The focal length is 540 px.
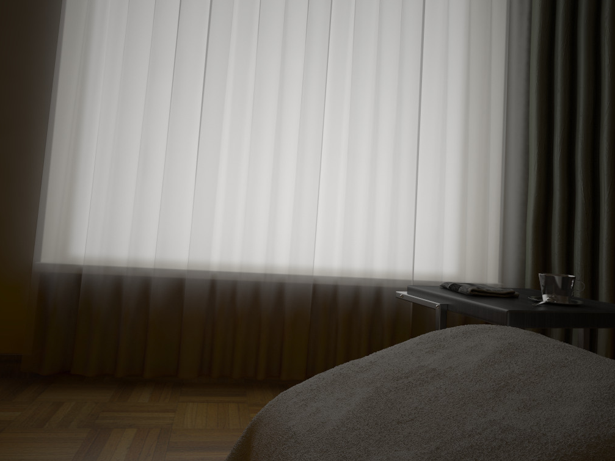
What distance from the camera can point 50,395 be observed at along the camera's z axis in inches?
82.9

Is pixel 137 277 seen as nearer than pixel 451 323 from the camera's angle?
Yes

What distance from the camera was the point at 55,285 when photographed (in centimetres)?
220

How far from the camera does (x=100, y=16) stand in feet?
7.35

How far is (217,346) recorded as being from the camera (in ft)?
7.65

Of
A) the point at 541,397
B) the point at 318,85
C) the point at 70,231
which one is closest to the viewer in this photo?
the point at 541,397

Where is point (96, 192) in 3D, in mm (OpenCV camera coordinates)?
(-881, -161, 2242)

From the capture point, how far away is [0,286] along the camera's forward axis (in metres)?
2.28

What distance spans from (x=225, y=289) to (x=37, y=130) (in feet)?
3.46

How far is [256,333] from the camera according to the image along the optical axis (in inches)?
93.6

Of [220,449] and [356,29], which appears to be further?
[356,29]

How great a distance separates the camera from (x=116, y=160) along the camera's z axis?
2236 mm

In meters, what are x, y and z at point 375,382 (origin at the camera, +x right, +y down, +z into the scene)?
(0.12, 0.26, 0.96)

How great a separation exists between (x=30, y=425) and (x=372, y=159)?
1.64 metres

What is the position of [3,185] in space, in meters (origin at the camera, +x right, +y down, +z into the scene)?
(-1.28, -0.19, 2.27)

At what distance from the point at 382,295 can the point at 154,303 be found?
0.99 metres

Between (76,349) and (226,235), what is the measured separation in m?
0.76

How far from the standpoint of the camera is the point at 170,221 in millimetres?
2292

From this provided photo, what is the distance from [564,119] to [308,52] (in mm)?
1178

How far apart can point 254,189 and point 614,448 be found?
1872mm

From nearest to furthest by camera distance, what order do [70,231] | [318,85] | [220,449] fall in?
[220,449], [70,231], [318,85]

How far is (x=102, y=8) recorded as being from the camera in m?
2.24

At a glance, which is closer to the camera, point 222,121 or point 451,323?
point 222,121
